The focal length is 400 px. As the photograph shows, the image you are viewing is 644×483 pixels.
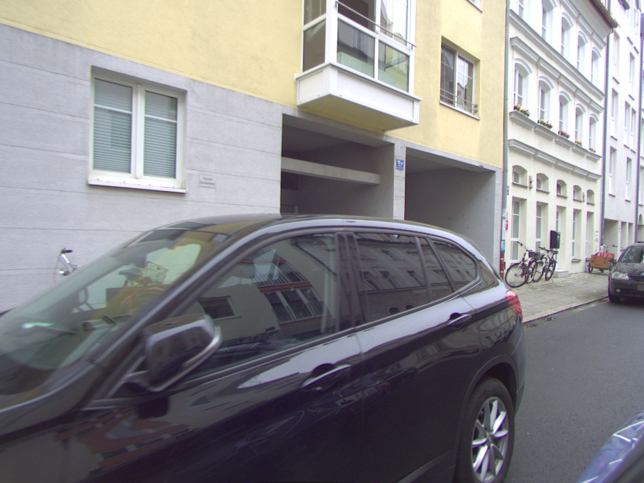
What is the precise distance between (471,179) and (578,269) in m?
7.97

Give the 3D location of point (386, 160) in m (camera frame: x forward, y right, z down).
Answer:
(8.28, 1.34, -1.61)

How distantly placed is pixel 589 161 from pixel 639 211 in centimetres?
969

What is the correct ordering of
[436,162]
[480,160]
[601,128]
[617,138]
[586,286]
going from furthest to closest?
[617,138], [601,128], [586,286], [436,162], [480,160]

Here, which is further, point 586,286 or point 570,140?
point 570,140

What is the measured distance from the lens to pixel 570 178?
1537 cm

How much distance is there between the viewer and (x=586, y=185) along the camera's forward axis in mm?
16822

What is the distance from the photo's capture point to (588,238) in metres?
17.1

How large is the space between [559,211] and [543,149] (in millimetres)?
3629

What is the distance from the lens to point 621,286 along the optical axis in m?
10.0

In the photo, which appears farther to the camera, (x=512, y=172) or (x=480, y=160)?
(x=512, y=172)

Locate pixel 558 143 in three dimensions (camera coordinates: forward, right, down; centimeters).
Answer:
(1449, 843, -334)

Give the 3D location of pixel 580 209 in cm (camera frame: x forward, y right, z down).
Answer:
(1683, 1063, -125)

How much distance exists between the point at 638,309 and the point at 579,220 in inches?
354

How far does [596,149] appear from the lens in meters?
17.6

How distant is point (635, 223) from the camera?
23375mm

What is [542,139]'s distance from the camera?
1350 cm

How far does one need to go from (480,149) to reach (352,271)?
26.7 ft

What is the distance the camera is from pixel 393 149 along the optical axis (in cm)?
812

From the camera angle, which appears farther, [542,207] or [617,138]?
[617,138]

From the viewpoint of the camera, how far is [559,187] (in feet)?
47.7

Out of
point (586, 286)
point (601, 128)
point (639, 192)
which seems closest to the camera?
point (586, 286)

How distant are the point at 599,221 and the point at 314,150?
1491cm
